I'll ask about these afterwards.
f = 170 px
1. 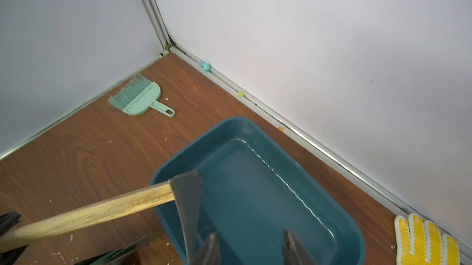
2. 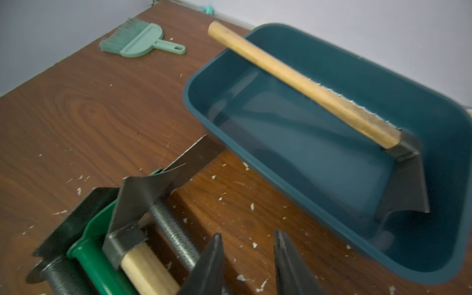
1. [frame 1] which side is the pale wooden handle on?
left
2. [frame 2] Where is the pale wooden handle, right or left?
right
